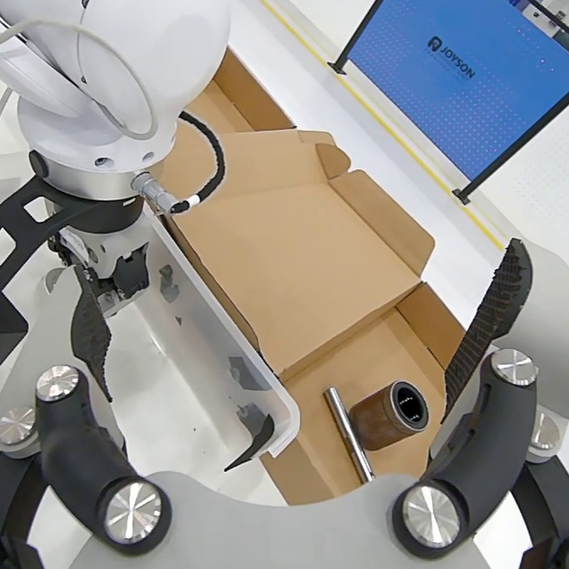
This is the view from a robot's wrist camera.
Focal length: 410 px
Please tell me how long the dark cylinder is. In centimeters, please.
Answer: Somewhere around 7.7 cm.
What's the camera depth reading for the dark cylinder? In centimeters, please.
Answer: I'd say 38.2 cm.
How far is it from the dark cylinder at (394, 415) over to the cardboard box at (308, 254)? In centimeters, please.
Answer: 19.7 cm or so.
